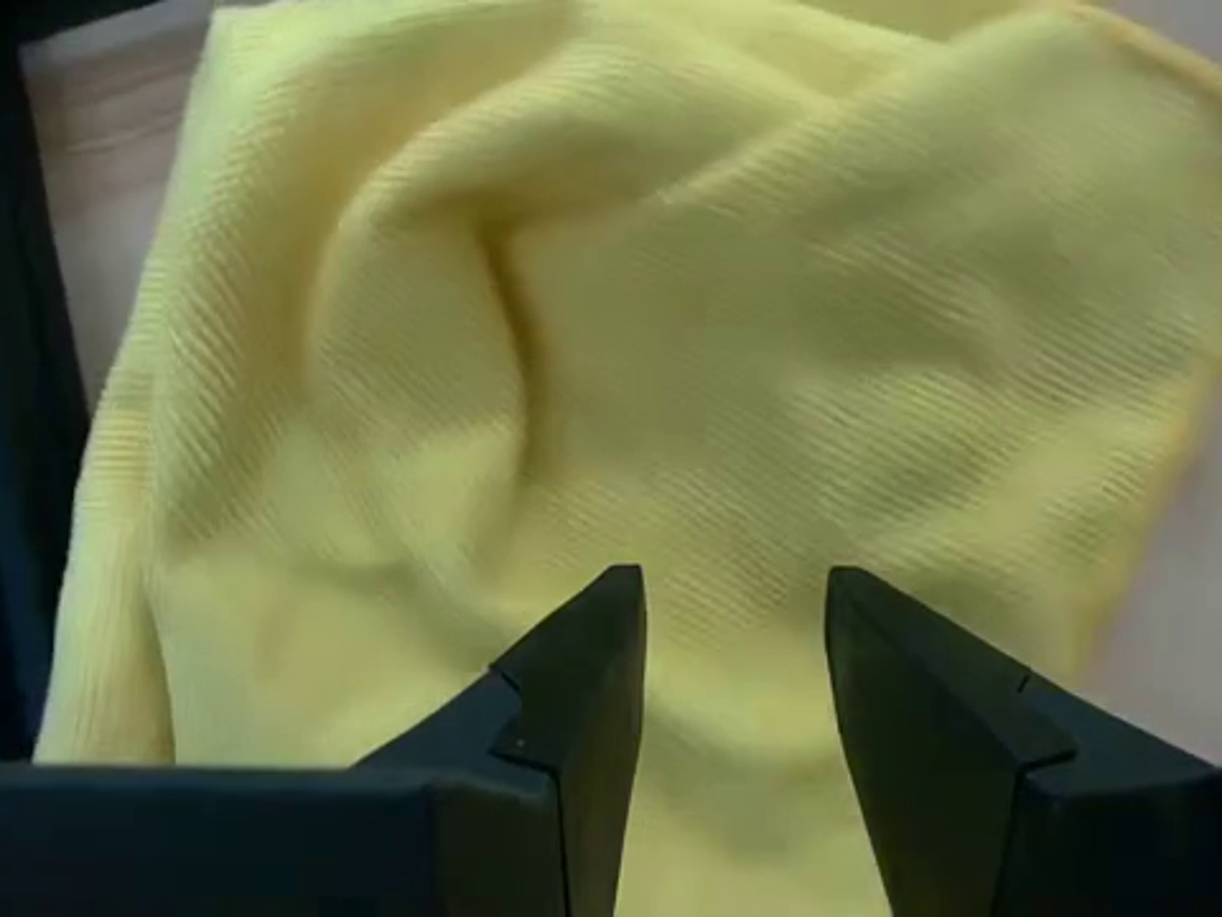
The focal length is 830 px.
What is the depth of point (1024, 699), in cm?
6.8
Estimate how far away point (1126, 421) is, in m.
0.140
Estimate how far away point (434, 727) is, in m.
0.065
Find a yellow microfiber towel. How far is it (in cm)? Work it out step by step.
Pixel: (742, 294)
Edge pixels: (145, 274), (1142, 536)
Apparent size = √((1142 − 145)² + (536 − 274)²) = 1031 px
Actual size ≈ 17.1 cm
Distance from the camera = focal length × actual size / apparent size = 830 × 17.1 / 1031 = 13.8 cm
